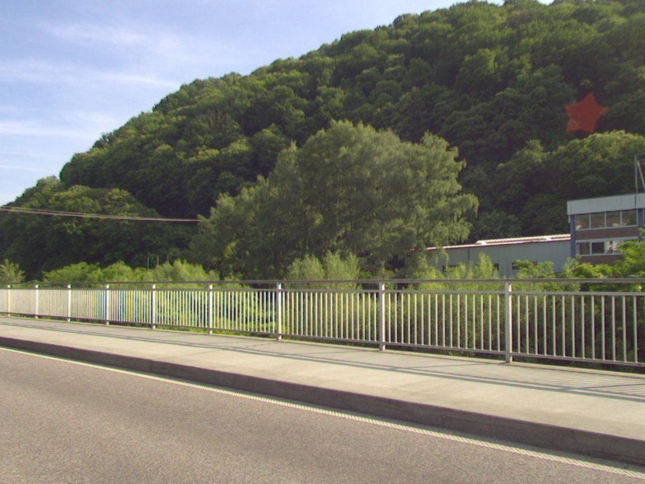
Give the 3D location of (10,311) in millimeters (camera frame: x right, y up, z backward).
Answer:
(-11167, -2417, -21107)

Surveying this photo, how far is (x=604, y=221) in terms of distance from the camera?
176 feet

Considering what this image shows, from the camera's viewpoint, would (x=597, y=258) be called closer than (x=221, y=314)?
No

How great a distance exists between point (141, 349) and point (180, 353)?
1.41 metres

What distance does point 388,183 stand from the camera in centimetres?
7814

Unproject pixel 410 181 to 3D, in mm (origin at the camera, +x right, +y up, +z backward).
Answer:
(11952, 7904, -78730)

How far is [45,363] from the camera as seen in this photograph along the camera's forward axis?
10774mm

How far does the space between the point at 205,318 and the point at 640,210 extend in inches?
1938

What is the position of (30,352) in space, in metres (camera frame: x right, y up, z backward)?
(-6.17, -2.29, -12.42)

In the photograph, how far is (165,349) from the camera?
1091cm

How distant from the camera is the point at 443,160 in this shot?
79462 mm

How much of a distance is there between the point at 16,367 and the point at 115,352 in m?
1.65

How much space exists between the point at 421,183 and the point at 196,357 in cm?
7108

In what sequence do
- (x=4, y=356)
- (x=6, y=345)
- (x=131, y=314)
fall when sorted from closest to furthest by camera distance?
(x=4, y=356) → (x=6, y=345) → (x=131, y=314)

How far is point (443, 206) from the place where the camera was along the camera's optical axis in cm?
7864

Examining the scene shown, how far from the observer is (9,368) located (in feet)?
33.5

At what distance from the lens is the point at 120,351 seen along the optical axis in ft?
35.2

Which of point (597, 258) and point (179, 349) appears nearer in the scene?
point (179, 349)

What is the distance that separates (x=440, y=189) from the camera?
261 feet

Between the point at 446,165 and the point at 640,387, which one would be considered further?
the point at 446,165

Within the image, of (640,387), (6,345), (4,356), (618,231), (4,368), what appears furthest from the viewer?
(618,231)

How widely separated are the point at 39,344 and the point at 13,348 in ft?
3.10

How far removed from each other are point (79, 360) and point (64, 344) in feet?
5.44
